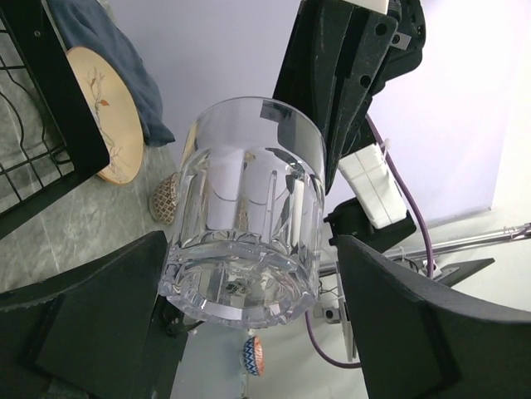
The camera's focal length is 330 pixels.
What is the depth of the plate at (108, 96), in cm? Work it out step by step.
Physical size ≈ 20.8 cm
Edge pixels: (93, 51), (128, 182)
Size in the image = sqrt((128 - 93)^2 + (182 - 51)^2) = 136 px
Depth = focal length * physical size / size in the image = 330 * 20.8 / 136 = 50.5 cm
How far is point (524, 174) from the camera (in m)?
0.884
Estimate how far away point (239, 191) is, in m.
0.127
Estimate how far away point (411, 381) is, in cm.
7.6
